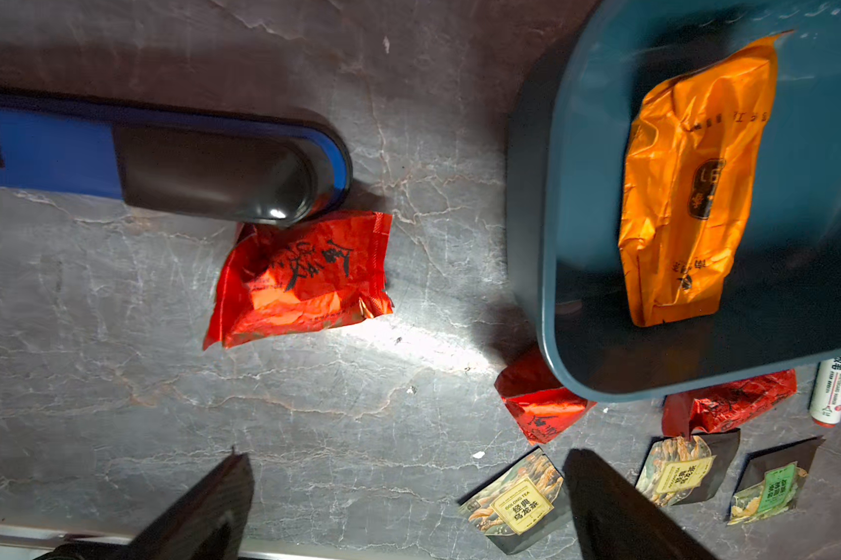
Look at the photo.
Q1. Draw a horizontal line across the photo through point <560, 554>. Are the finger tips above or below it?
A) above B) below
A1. A

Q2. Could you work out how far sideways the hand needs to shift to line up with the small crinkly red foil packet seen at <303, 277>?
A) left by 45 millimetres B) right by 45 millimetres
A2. A

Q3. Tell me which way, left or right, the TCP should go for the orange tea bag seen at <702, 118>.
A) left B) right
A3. B

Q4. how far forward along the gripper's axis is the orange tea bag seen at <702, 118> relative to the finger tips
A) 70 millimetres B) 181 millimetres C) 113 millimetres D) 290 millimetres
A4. C

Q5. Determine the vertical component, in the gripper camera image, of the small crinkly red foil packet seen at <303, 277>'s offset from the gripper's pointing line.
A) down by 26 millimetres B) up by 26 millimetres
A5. B

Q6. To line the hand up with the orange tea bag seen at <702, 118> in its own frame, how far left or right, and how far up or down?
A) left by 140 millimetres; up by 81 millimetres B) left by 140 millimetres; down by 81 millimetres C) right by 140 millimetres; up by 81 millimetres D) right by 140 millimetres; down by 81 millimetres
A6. C

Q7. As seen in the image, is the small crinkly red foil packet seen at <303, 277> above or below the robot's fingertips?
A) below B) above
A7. B

